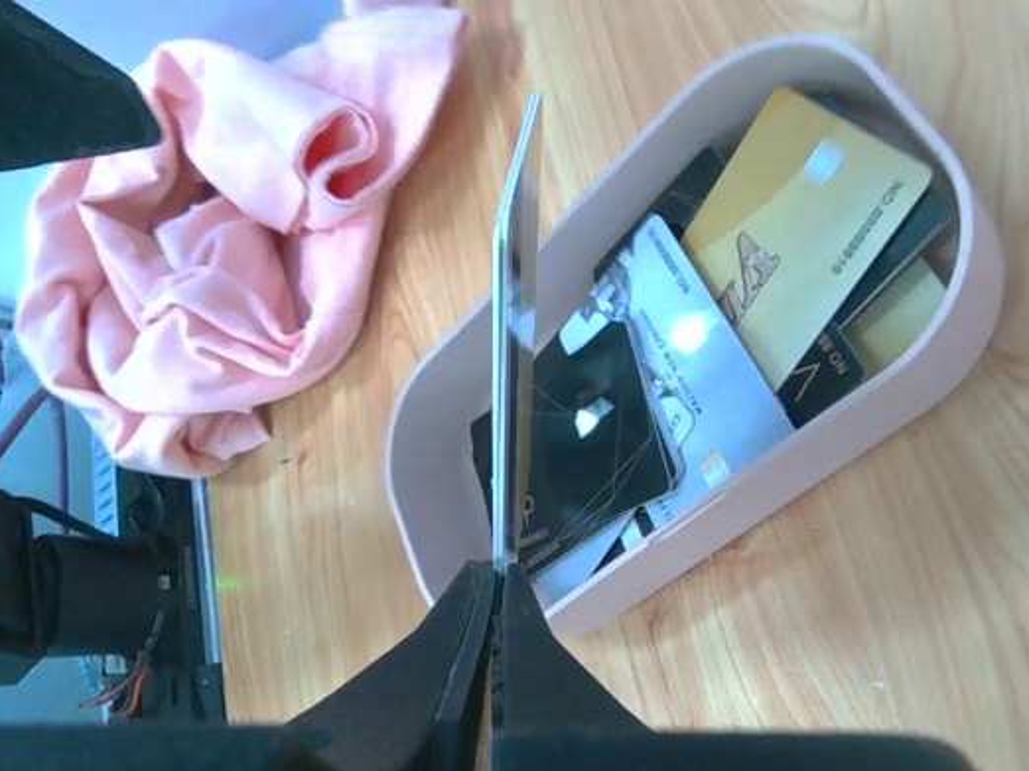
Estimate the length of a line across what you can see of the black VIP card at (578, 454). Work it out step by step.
True span ≈ 6.3 cm
Endpoints: (545, 348), (601, 527)
Apparent span = √((601 - 545)² + (527 - 348)²) = 188 px
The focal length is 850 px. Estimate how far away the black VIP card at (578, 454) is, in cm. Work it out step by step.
Depth = focal length × true span / apparent span = 850 × 6.3 / 188 = 28.5 cm
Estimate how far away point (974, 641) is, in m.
0.20
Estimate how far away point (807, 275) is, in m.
0.21
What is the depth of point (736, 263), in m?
0.23
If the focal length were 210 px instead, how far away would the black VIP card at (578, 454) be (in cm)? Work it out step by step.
Depth = focal length × true span / apparent span = 210 × 6.3 / 188 = 7.0 cm
